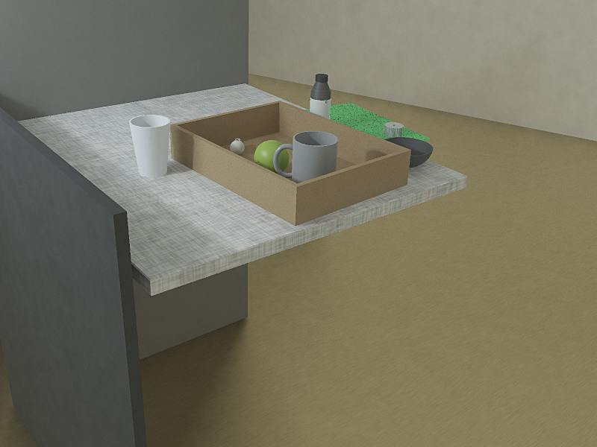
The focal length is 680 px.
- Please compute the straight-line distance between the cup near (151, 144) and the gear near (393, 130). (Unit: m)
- 0.60 m
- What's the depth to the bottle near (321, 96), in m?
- 1.60 m
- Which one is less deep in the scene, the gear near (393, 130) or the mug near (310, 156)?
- the mug
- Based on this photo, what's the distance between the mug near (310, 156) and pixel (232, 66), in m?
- 0.79 m
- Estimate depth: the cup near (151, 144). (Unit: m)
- 1.32 m
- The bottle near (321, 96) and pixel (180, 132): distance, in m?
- 0.38 m
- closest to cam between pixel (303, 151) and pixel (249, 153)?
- pixel (303, 151)
